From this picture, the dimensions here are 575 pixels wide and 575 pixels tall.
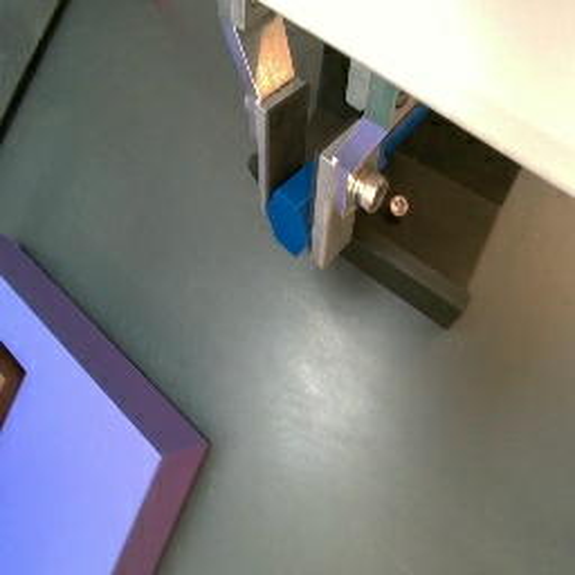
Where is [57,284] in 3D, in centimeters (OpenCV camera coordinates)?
(-18.1, -0.4, 28.2)

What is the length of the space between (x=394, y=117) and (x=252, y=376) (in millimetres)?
152

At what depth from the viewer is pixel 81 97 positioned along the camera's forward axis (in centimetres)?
30.6

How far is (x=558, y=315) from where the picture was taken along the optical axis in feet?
0.589

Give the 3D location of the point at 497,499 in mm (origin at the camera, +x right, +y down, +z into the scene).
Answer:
(109, 79, 175)

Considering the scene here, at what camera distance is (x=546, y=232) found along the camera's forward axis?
0.187 meters

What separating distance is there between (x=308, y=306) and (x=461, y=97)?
0.158 metres

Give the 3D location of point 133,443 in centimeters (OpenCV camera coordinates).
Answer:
(-7.5, 5.9, 17.9)

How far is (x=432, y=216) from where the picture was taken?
19.8cm

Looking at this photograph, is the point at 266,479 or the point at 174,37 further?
the point at 174,37

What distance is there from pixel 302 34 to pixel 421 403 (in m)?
0.202

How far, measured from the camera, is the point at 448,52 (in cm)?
6.5

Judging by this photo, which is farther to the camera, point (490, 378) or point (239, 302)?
point (239, 302)

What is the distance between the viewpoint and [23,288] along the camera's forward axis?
0.755 ft

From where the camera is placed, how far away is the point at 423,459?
18.8cm

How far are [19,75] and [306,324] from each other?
32.3cm

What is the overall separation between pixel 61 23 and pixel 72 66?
43mm

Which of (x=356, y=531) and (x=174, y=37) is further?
(x=174, y=37)

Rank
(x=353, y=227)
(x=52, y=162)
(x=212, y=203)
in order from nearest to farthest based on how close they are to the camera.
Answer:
(x=353, y=227) → (x=212, y=203) → (x=52, y=162)

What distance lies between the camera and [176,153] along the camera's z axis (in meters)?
0.267

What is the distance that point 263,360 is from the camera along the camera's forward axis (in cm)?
22.2

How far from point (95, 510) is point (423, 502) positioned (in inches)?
6.73

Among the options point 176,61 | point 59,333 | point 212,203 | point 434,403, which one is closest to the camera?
point 434,403
